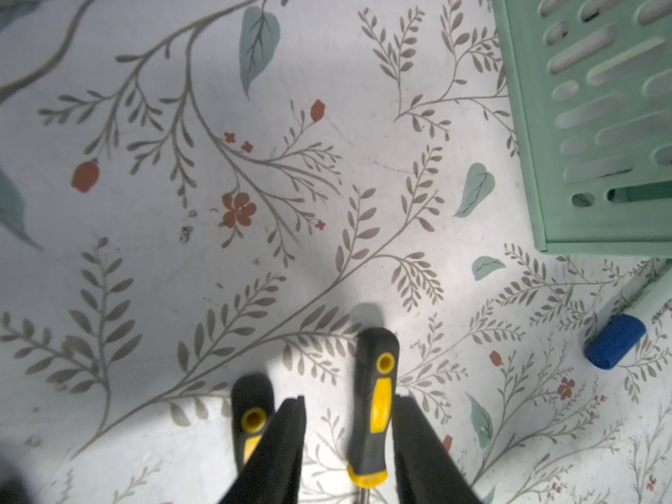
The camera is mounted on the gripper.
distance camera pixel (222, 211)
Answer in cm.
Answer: 10.6 centimeters
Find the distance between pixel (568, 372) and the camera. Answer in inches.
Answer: 6.5 inches
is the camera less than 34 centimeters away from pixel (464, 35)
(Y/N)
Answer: Y
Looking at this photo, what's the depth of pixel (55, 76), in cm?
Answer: 9.1 centimeters
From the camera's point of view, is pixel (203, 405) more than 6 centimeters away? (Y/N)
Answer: Y
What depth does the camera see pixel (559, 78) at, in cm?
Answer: 12.8 centimeters
